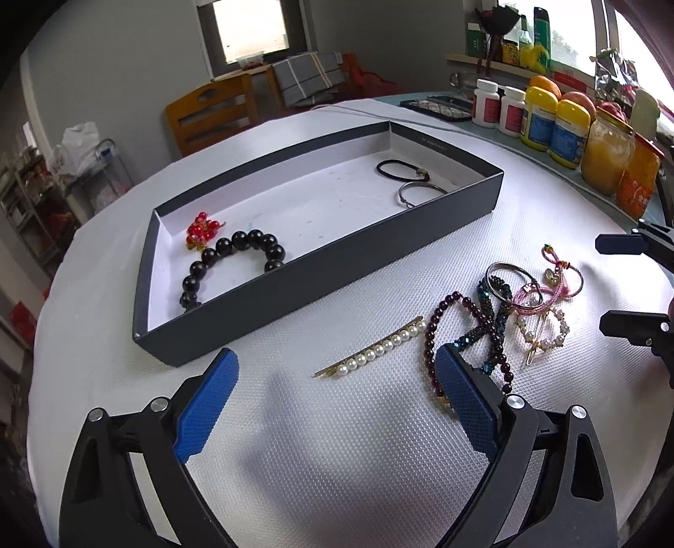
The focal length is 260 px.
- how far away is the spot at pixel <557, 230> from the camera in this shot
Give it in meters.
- ~0.178 meters.
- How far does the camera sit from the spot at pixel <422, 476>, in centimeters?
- ~9.0 centimeters.
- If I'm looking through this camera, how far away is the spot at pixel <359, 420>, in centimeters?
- ~11.4 centimeters.
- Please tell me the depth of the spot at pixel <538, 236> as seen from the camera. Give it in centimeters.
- ~17.6 centimeters.
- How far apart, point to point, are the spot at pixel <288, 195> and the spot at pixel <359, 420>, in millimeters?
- ~216 millimeters.
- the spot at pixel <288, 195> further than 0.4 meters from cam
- No.
